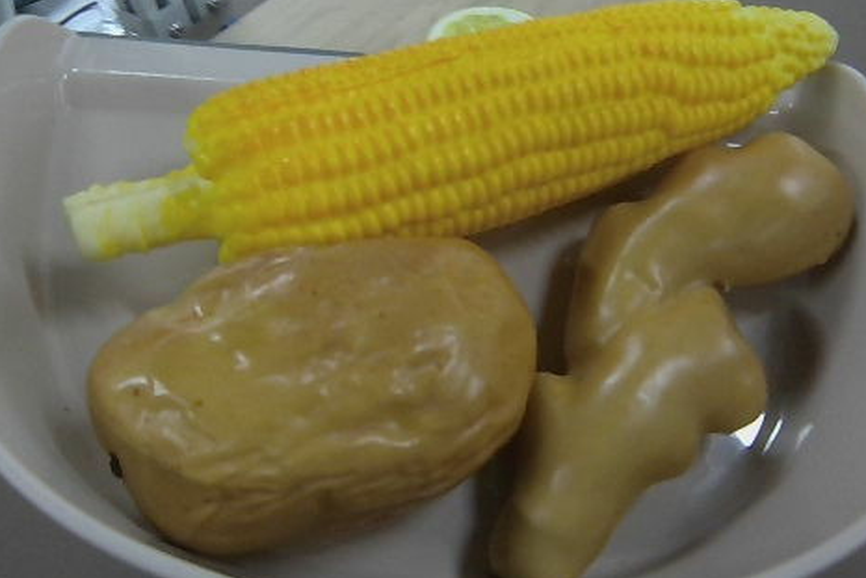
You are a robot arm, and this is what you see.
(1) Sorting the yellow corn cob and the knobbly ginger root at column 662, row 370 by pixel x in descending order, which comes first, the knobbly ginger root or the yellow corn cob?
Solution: the knobbly ginger root
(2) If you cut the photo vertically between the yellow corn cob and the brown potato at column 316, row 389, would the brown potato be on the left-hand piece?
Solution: yes
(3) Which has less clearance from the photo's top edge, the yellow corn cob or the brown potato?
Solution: the yellow corn cob
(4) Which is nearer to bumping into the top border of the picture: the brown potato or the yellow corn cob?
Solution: the yellow corn cob
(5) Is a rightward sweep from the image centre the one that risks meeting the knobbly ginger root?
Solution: yes
